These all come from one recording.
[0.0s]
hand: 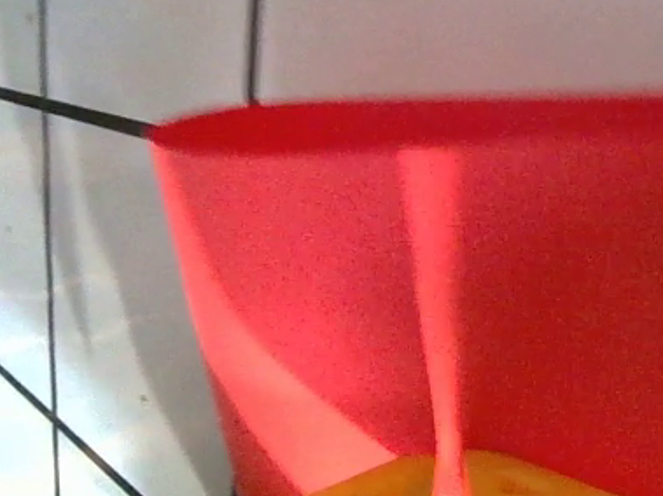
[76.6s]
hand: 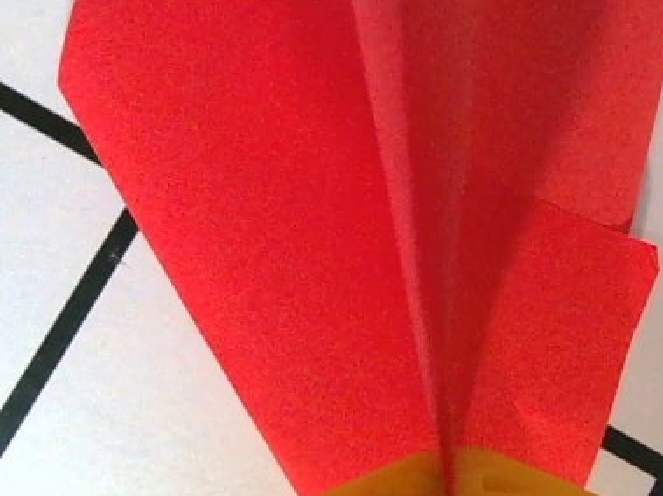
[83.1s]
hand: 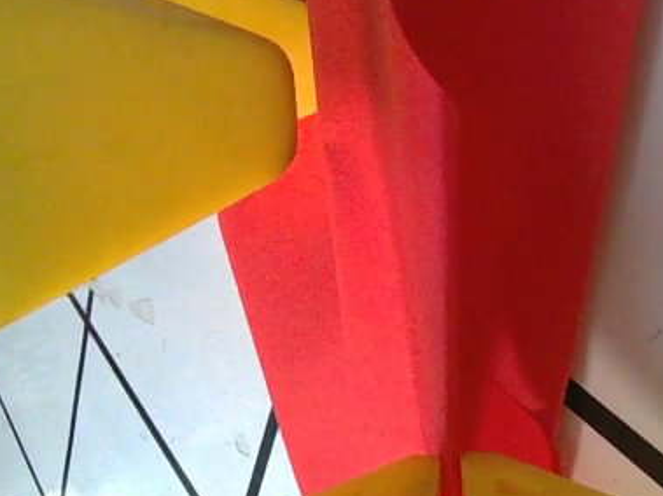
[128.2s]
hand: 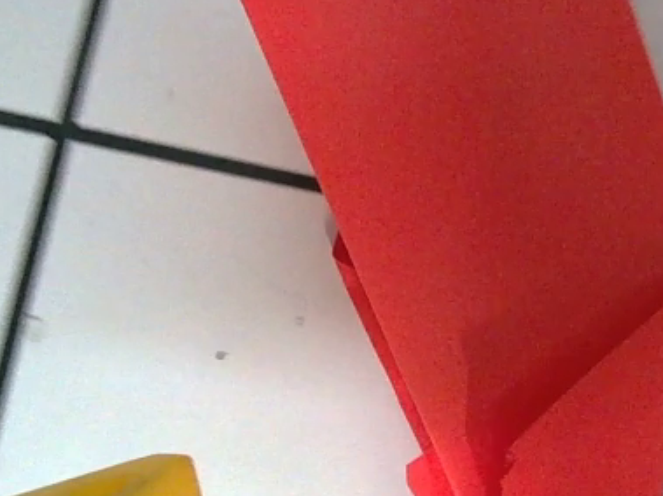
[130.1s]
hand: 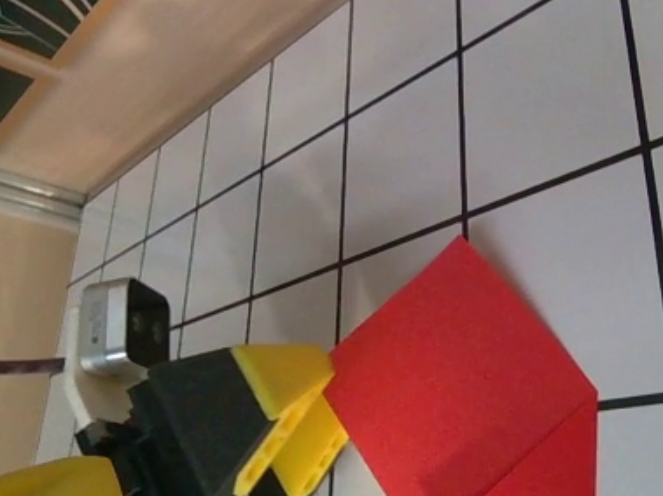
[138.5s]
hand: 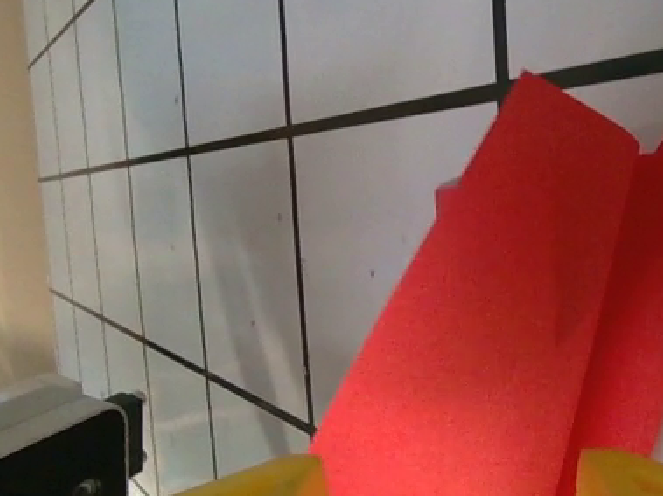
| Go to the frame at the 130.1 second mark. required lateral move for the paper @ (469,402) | right |
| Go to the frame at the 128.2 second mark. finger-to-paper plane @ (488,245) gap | 7 cm |
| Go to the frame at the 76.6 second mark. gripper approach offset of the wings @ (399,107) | 4 cm |
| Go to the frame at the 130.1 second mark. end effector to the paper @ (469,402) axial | 16 cm |
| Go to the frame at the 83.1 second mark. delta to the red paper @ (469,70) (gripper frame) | right 0 cm, up 5 cm, forward 3 cm |
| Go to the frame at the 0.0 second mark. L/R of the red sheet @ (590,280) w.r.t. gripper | right |
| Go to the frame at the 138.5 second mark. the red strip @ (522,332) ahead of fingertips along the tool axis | 2 cm |
